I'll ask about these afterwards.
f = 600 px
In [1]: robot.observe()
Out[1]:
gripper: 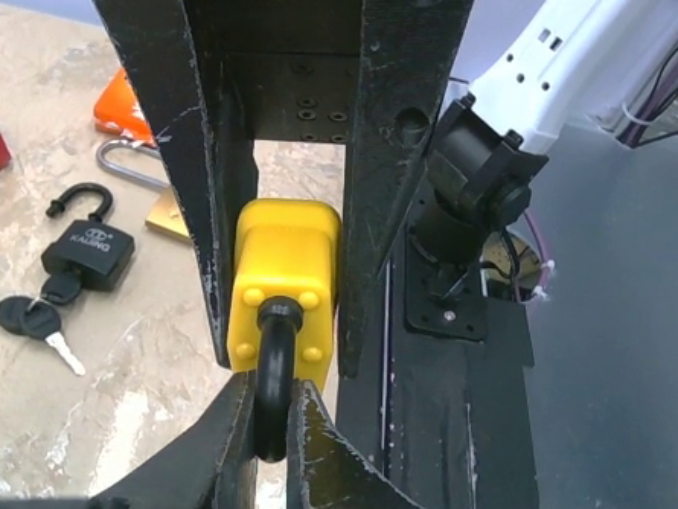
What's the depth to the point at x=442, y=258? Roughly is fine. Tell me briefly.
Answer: Depth: 530 millimetres.
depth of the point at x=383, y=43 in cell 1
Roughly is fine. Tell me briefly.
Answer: Looks like 125 millimetres.
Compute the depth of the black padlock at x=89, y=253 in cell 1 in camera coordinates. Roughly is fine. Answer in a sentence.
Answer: It's roughly 438 millimetres from the lens.
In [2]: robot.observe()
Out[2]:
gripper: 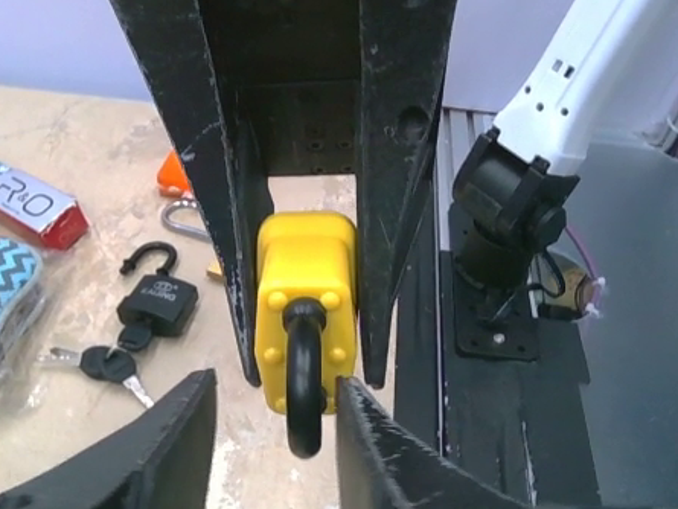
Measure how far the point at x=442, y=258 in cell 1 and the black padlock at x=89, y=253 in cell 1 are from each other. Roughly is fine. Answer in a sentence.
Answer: They're about 294 millimetres apart.
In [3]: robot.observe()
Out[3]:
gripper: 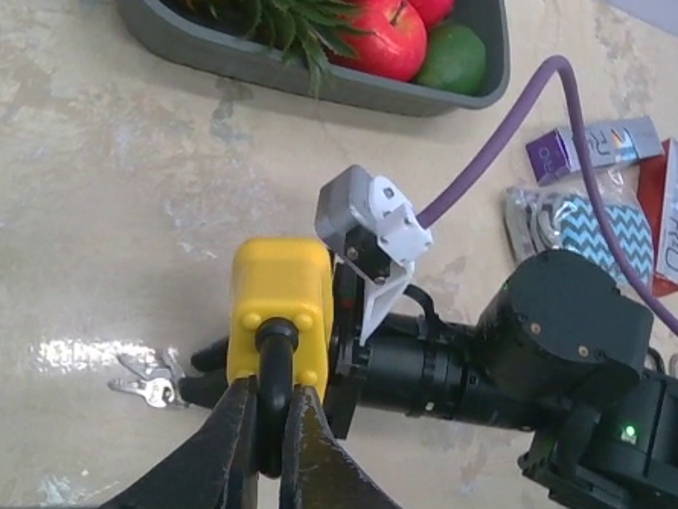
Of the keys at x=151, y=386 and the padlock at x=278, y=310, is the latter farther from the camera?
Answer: No
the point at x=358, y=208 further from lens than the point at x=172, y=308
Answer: No
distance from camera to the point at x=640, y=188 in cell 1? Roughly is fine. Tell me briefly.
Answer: About 703 millimetres from the camera.
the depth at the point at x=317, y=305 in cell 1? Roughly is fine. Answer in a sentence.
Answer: I'd say 140 millimetres.
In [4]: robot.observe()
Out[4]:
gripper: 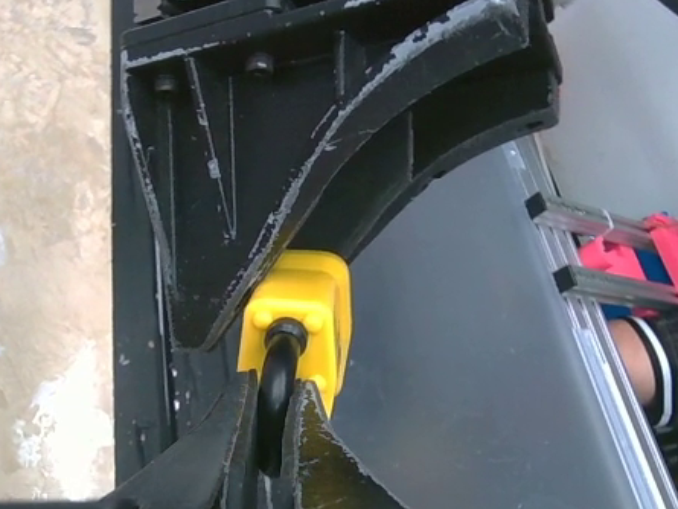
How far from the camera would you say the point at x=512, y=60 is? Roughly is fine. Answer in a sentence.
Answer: The depth is 166 millimetres.
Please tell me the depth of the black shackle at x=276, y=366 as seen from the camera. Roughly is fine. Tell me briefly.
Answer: Depth: 135 millimetres.
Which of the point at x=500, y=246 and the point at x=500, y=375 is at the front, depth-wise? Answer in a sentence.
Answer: The point at x=500, y=375 sits closer.
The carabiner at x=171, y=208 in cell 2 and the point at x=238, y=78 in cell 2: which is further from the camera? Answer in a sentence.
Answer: The more distant is the carabiner at x=171, y=208 in cell 2.
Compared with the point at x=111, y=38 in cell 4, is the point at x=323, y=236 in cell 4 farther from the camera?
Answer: No
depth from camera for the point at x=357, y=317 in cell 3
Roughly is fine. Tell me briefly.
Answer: Around 298 millimetres.
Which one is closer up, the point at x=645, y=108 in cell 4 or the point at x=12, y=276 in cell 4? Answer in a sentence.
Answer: The point at x=12, y=276 in cell 4 is nearer.
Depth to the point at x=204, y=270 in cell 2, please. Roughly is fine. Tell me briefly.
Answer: 560 millimetres.
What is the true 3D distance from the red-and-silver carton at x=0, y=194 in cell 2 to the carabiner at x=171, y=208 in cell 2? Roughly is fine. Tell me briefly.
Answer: Approximately 161 millimetres.
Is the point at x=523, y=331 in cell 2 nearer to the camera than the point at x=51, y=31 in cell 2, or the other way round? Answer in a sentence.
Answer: The point at x=523, y=331 in cell 2 is closer.
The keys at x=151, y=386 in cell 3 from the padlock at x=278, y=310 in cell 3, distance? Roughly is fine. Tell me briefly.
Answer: About 251 millimetres.
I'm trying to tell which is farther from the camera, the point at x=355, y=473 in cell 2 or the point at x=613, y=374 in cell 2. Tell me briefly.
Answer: Looks like the point at x=613, y=374 in cell 2.
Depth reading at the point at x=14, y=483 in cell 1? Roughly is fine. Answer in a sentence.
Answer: I'd say 348 millimetres.
